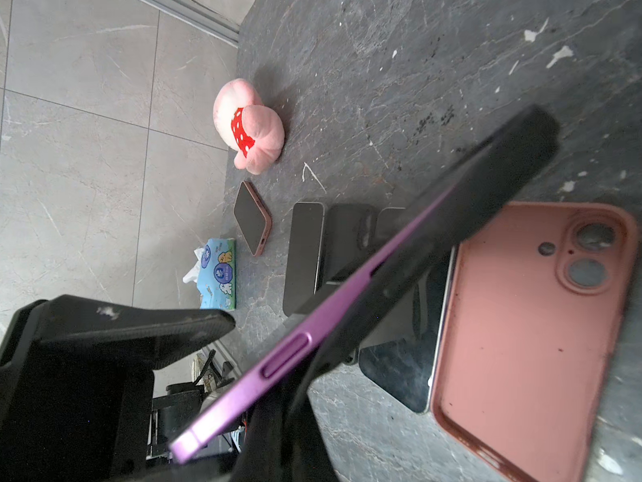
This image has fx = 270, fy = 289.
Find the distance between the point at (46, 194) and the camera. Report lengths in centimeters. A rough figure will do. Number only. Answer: 50
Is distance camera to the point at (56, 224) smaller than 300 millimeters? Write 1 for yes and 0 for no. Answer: 0
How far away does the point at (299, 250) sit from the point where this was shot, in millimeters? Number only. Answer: 363
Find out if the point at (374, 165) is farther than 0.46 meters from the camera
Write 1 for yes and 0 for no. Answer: 0
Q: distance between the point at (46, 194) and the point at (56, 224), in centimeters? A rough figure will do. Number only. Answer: 6
